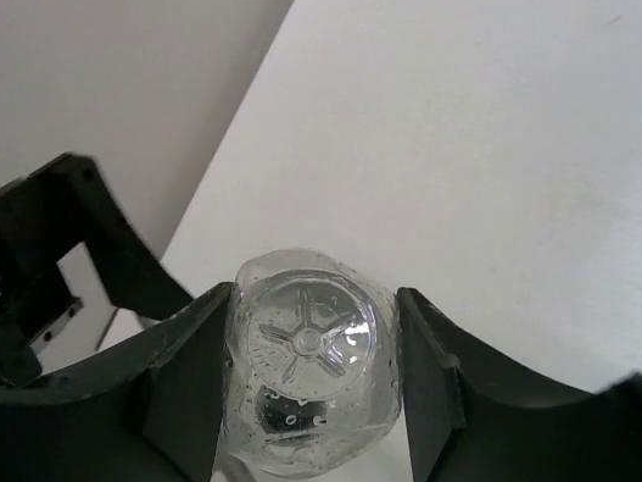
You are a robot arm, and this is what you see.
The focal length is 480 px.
more distant of the point at (121, 370) / the point at (436, 127): the point at (436, 127)
far object the point at (556, 94) vs the point at (210, 178): the point at (210, 178)
est. distance the point at (556, 94) to the point at (210, 178): 531 millimeters
